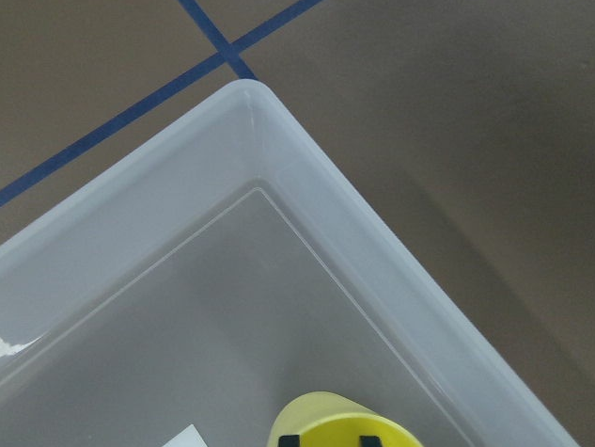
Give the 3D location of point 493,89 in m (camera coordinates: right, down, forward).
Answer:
(0.139, -0.095, 0.310)

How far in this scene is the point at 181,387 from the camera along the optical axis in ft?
0.85

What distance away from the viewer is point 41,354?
260mm

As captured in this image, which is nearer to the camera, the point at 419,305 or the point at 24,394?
the point at 419,305

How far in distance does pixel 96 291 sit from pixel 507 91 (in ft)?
1.01

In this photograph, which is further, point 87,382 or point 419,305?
point 87,382

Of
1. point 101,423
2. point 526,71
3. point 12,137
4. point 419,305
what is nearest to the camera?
point 419,305

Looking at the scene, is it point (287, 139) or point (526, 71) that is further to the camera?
point (526, 71)

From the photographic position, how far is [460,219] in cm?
28.8

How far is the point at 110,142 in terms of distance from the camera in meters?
0.29

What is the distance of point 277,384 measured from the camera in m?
0.26

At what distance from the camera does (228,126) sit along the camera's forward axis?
216 mm

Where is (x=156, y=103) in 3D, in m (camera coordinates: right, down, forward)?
(-0.097, -0.082, 0.301)

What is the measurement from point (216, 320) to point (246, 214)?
0.07 metres

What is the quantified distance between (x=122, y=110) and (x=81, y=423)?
19.8 centimetres

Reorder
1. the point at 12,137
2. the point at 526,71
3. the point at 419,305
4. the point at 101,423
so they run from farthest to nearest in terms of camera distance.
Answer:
the point at 526,71
the point at 12,137
the point at 101,423
the point at 419,305

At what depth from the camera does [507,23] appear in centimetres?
32.3

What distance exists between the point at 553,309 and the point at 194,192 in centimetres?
23.5

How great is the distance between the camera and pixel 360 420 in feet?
0.67

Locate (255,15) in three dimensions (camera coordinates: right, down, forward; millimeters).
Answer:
(-31, -151, 319)

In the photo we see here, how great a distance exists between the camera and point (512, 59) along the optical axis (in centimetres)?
31.6

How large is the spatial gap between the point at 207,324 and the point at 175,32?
20.6 centimetres

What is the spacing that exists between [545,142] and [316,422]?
243 mm
